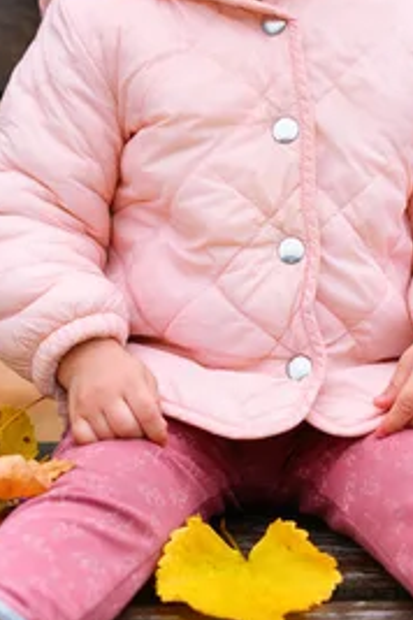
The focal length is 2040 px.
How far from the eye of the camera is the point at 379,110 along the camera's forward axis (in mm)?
2147

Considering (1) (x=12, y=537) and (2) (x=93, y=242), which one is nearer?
(1) (x=12, y=537)

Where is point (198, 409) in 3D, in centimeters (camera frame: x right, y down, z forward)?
(-1, 10, 209)

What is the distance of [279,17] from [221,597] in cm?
64

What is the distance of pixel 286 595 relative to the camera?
1.87 m

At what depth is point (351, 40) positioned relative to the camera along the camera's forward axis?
2.15 meters

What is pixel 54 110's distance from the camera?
84.6 inches

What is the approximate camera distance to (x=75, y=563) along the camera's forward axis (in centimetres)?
182

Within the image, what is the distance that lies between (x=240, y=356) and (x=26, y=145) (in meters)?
0.32

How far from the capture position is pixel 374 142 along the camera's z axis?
2.14 metres

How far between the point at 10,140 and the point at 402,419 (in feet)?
1.65

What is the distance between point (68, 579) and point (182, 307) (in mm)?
427

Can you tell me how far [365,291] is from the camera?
2.15 metres

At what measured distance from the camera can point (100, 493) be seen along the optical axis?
1.93m

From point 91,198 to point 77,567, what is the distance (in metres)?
0.48

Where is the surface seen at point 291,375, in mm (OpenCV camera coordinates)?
(88, 67, 2114)

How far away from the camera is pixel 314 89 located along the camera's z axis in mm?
2133

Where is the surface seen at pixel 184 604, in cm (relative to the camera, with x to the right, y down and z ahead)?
(-2, 27, 191)

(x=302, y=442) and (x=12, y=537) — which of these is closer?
(x=12, y=537)

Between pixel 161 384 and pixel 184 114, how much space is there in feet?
0.92
